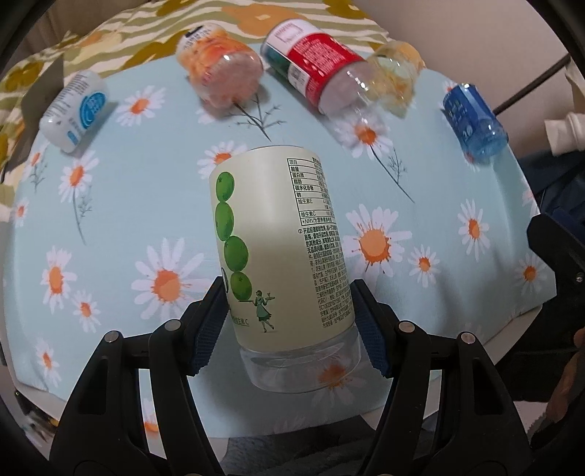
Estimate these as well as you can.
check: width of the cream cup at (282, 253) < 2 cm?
nope
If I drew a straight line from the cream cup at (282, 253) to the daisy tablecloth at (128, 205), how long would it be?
about 14.4 cm
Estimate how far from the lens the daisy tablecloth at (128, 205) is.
about 14.6 cm
